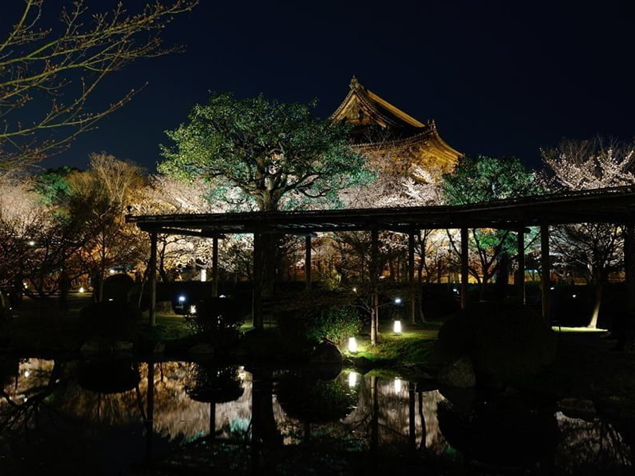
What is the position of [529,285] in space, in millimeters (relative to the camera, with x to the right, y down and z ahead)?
(12004, 2668, 31816)

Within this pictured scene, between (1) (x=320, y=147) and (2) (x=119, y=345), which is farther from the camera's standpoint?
(1) (x=320, y=147)

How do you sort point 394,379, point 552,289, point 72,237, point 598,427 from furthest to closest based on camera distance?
point 552,289, point 72,237, point 394,379, point 598,427

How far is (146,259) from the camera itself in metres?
27.6

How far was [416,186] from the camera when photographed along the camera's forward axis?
1088 inches

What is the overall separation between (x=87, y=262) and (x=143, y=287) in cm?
337

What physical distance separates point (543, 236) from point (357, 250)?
7552 mm

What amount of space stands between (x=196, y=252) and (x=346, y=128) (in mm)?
10912

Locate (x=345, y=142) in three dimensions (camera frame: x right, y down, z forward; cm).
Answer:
(109, -370, 2187)

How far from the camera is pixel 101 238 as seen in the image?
25195 mm

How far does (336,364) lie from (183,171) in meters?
10.3

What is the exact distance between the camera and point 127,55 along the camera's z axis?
575 cm

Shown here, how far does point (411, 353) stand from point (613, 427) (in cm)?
587

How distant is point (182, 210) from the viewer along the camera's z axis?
27.5 metres

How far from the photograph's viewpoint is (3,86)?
17.5 ft

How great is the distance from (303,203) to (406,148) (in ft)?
41.7

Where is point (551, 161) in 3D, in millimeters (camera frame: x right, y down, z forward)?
(10404, -3410, 25032)

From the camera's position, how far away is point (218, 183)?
2259 centimetres

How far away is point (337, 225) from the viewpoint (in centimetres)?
1898

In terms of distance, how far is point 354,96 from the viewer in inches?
1535

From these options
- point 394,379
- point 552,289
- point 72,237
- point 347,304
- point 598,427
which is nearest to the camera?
point 598,427

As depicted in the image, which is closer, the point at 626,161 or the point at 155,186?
the point at 626,161

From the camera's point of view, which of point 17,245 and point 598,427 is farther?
point 17,245
